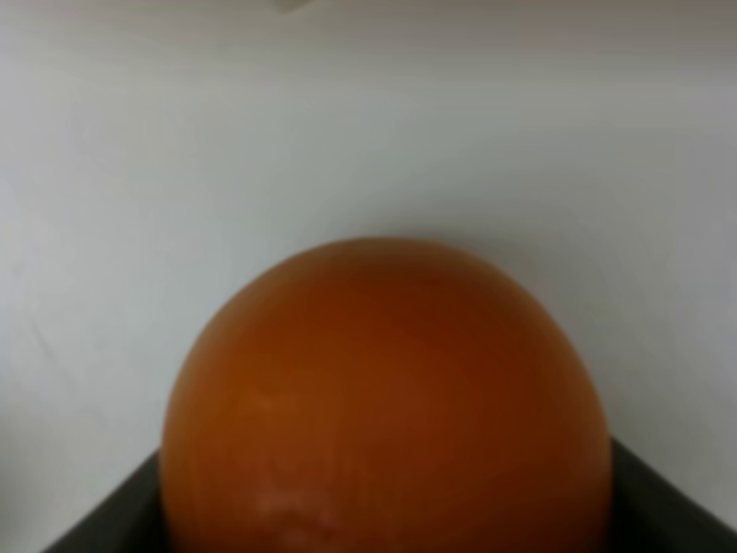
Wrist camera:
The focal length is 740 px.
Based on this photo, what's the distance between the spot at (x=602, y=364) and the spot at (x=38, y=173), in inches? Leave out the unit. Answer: 4.8
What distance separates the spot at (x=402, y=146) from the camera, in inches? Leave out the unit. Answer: 6.0
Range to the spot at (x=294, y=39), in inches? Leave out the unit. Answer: 6.1
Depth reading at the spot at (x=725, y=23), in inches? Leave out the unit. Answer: 5.9
